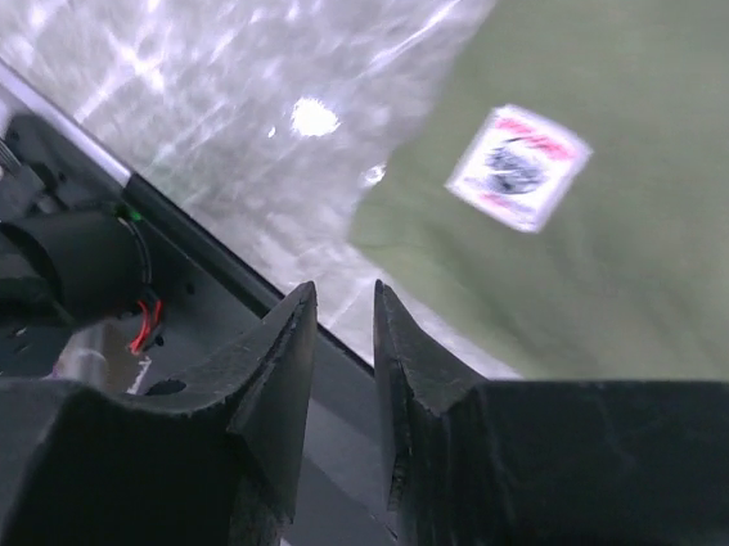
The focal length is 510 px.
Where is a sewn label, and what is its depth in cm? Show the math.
Pixel: (518, 167)
Opposite edges: (490, 215), (548, 120)
Span in pixels = sqrt((548 - 490)**2 + (215 - 120)**2) = 111 px
True span ~ 4.6 cm
Distance from the camera = focal length * true span / span in pixels = 510 * 4.6 / 111 = 21.1 cm
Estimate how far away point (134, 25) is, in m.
0.262
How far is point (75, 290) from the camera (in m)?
0.224
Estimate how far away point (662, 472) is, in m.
0.030
